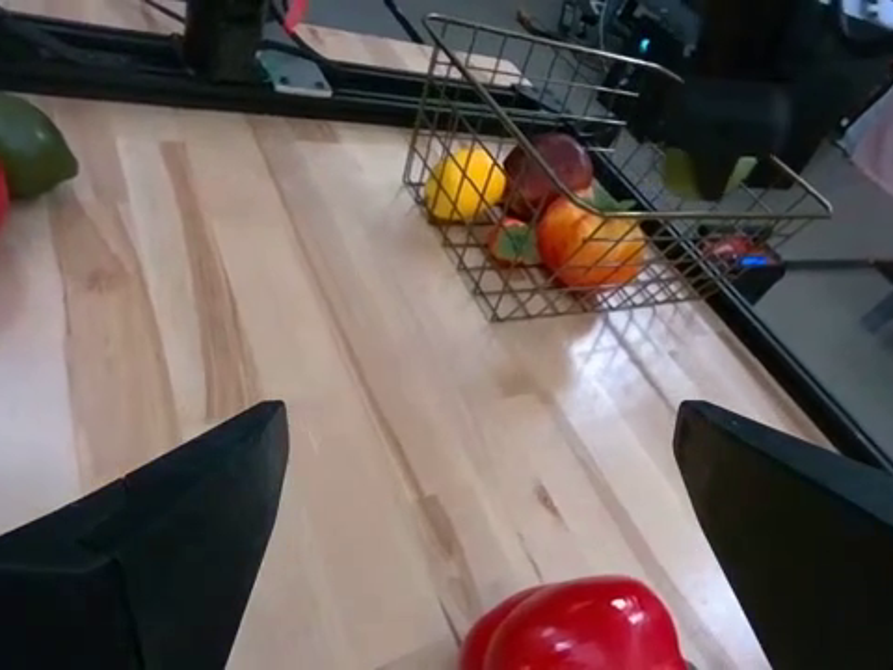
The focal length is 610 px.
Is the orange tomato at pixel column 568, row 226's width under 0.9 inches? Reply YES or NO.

NO

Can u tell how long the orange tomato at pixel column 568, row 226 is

3.2 inches

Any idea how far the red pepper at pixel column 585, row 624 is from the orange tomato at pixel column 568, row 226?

11.8 inches

